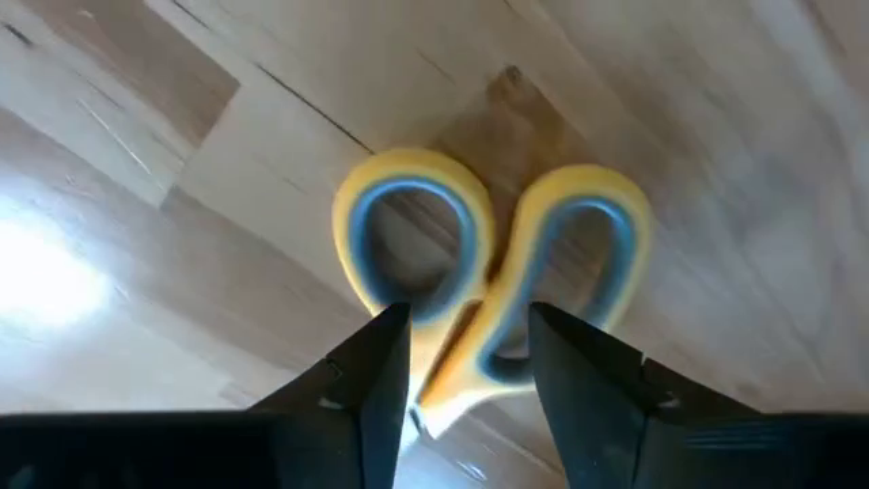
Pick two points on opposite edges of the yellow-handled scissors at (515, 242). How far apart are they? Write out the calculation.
Actual span ≈ 7.4 cm
Opposite edges: (370, 312), (635, 186)
Span in pixels = √((635 - 370)² + (312 - 186)²) = 293 px
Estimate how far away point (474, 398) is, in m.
0.133
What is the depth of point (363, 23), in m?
0.091
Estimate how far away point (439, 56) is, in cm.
9.4
